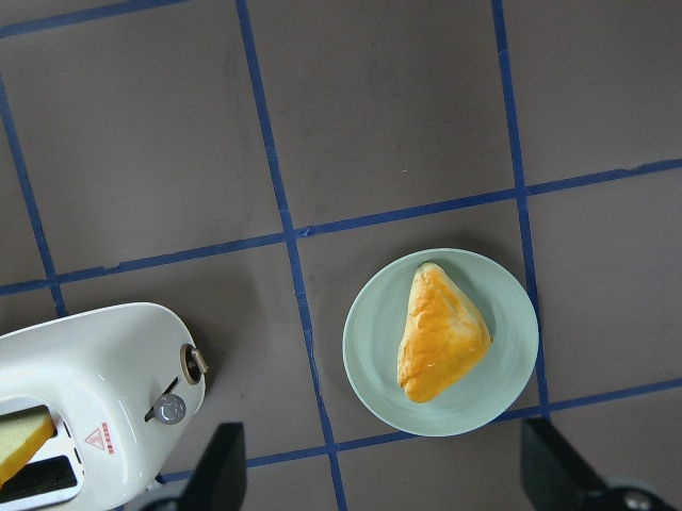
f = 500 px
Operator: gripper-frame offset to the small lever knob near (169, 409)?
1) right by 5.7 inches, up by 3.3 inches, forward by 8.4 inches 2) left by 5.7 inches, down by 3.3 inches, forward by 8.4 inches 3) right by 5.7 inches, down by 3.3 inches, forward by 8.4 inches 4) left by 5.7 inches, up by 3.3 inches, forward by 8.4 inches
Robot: 2) left by 5.7 inches, down by 3.3 inches, forward by 8.4 inches
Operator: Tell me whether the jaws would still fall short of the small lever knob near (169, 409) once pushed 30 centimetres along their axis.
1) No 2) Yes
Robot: 1) No
